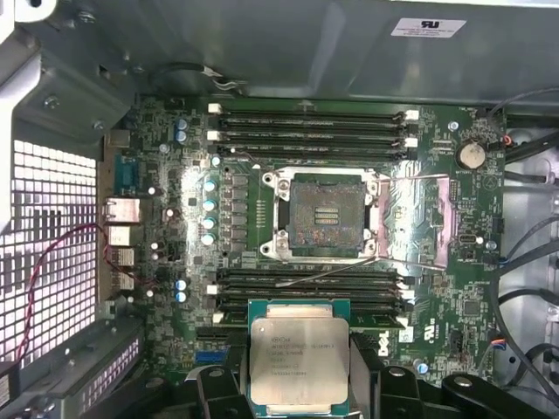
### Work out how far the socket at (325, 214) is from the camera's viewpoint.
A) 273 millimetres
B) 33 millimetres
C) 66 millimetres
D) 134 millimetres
A)

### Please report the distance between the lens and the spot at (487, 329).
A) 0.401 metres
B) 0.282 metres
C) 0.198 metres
B)

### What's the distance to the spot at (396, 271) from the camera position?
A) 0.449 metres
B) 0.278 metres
B)

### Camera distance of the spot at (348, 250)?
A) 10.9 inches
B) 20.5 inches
A)

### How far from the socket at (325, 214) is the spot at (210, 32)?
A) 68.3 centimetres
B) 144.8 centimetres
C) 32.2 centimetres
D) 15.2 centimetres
D)

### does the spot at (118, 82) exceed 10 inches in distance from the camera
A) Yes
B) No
B)

